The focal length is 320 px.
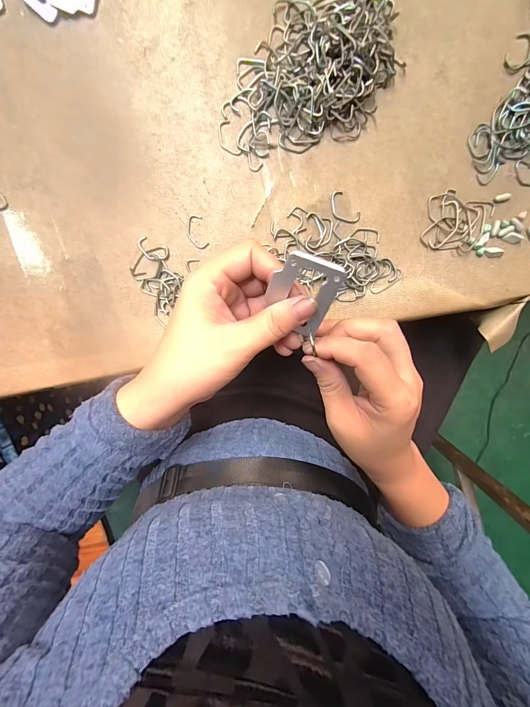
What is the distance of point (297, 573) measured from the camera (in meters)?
0.164

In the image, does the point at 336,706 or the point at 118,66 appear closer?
the point at 336,706

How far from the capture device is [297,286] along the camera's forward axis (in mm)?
190

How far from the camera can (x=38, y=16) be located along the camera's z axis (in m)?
0.277

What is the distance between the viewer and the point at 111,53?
28.4 cm

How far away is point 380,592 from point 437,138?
0.352 meters

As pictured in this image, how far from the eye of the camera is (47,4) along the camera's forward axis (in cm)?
27.4

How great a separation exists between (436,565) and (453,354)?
263 mm

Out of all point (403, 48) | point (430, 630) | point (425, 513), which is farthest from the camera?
point (403, 48)

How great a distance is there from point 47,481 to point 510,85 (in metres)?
0.490

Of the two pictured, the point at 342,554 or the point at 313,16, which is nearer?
the point at 342,554

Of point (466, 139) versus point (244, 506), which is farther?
point (466, 139)

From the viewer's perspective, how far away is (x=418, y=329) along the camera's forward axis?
376mm

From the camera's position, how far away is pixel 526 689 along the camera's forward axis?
0.202 m

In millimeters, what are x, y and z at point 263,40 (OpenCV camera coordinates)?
(-1, -269, 278)

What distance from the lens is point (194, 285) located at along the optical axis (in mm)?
188

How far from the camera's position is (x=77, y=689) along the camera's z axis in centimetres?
12.5

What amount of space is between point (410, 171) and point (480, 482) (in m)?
0.721

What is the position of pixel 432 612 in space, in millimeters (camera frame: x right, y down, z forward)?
(88, 137, 170)

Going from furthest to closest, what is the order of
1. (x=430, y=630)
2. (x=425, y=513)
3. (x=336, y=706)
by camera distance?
(x=425, y=513) > (x=430, y=630) > (x=336, y=706)

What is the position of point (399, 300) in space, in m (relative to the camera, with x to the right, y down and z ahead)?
(0.130, -0.051, 0.312)

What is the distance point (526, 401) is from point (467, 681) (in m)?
1.290

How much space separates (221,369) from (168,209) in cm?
19.7
